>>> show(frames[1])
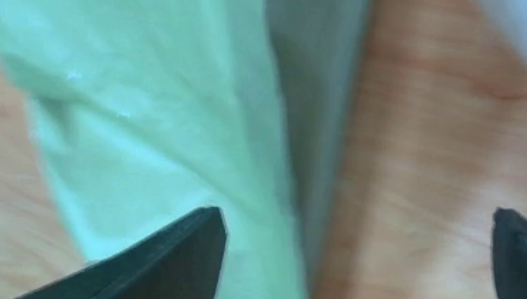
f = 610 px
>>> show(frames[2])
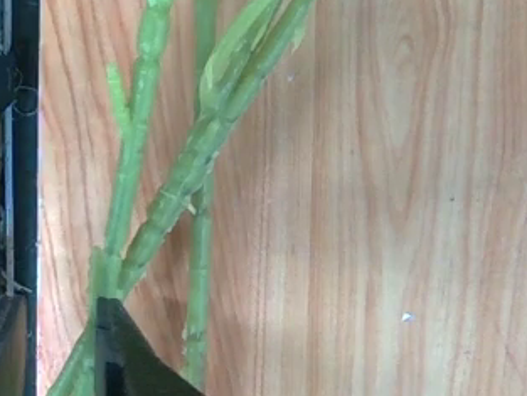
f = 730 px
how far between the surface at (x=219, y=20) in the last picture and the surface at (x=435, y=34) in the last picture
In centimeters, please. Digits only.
4.4
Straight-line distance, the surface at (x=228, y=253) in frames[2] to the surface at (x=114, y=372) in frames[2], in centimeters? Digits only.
6.9
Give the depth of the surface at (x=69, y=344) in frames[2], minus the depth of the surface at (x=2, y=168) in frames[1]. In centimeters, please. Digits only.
-23.9
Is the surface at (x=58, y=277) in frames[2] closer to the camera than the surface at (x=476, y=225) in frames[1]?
yes
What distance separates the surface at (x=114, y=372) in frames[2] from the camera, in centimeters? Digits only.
9.8
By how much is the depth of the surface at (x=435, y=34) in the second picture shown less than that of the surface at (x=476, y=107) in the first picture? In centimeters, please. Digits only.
5.7
